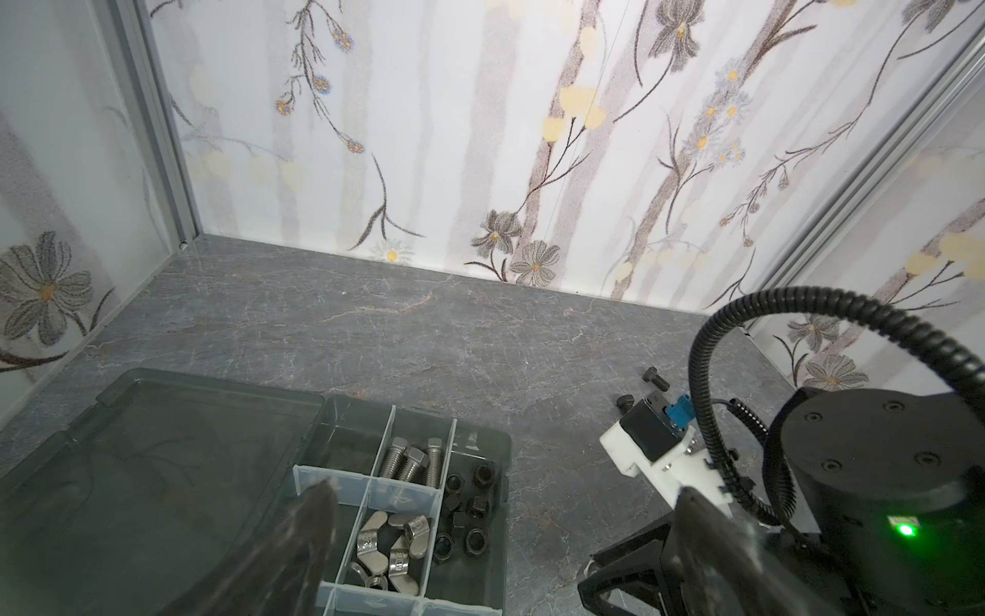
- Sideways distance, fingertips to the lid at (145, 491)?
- Probably 305 millimetres to the left.
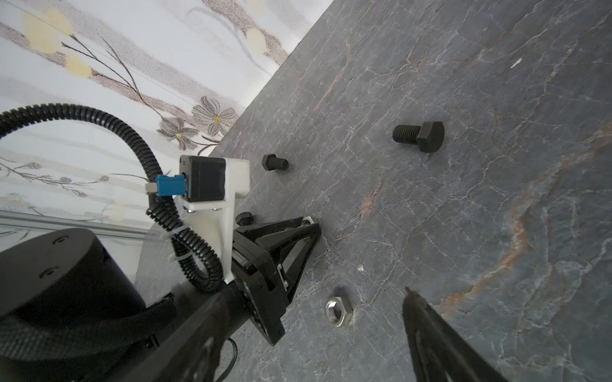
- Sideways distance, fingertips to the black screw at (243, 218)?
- Probably 107 millimetres to the left.
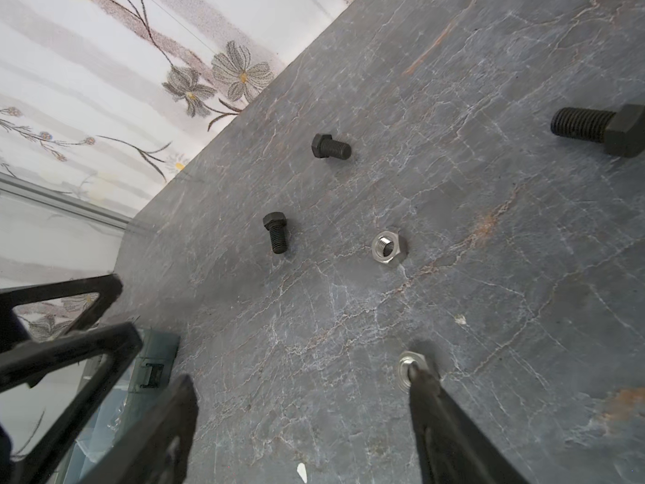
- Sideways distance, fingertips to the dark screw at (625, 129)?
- Probably 160 millimetres to the right.
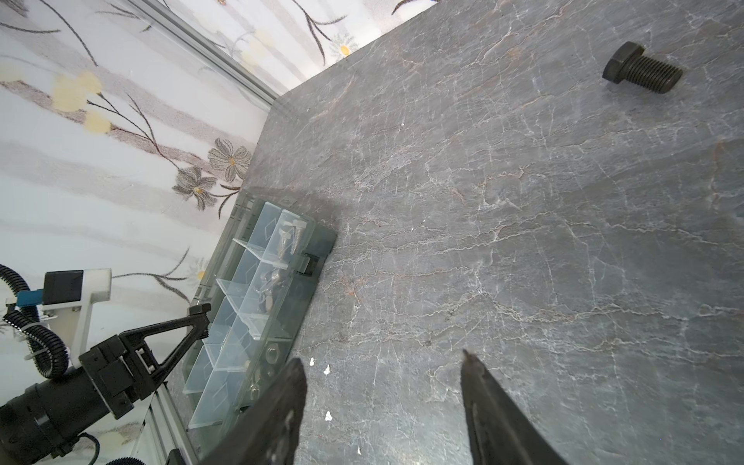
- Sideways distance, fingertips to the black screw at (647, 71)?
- Probably 188 millimetres to the right.
